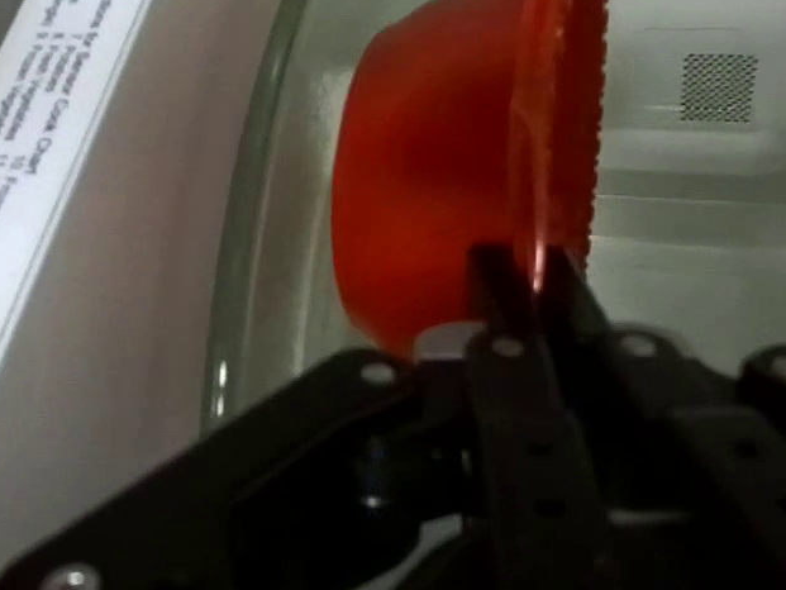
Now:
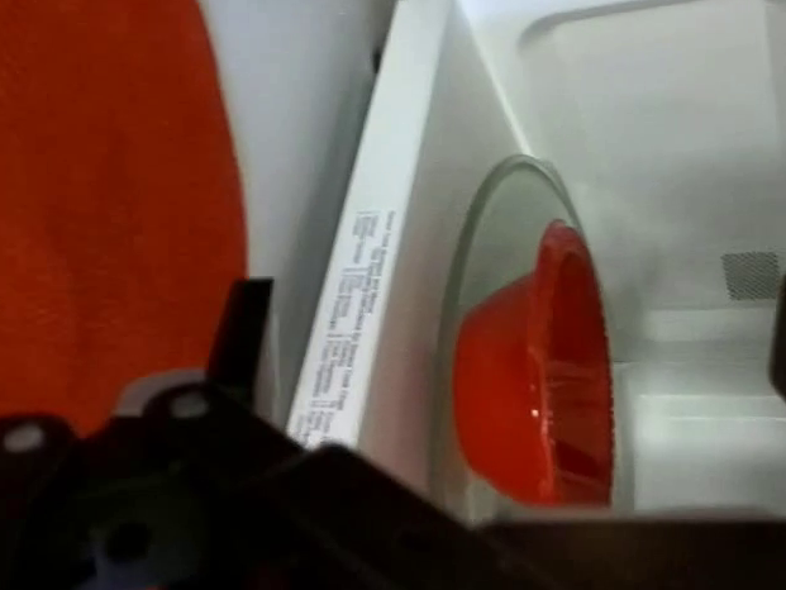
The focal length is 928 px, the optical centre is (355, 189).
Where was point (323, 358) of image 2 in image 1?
[19, 77]
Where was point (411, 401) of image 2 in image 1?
[197, 181]
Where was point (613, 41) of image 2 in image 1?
out of view
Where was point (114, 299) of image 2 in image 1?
out of view
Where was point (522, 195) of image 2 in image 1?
out of view
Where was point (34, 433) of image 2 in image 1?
on the gripper
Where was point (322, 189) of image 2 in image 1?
out of view
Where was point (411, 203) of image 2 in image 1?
out of view
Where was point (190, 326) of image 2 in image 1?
out of view
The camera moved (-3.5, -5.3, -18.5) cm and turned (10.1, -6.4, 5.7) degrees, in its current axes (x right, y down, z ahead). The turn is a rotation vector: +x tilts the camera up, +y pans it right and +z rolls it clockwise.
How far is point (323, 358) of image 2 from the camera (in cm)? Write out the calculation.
Same point in image 1: (19, 77)
Lens distortion: small
Corrected for the turn = (19, 77) rotated by (-10.1, 6.4, -5.7) degrees = (132, 270)
Parallax in x = 132 - 323 = -191 px
Pixels from centre = 132 - 355 = -223 px
Depth = (focal length * move right - pixels from centre * move ahead) / parallax = (928 * (-3.5) - (-223) * (-18.5)) / (-191) = (-3248 - 4125.5) / (-191) = -7373.5 / (-191) = 38.6 cm
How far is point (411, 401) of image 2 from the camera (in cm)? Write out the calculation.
Same point in image 1: (197, 181)
Lens distortion: small
Corrected for the turn = (197, 181) rotated by (-10.1, 6.4, -5.7) degrees = (309, 356)
Parallax in x = 309 - 411 = -102 px
Pixels from centre = 309 - 355 = -46 px
Depth = (focal length * move right - pixels from centre * move ahead) / parallax = (928 * (-3.5) - (-46) * (-18.5)) / (-102) = (-3248 - 851) / (-102) = -4099 / (-102) = 40.2 cm
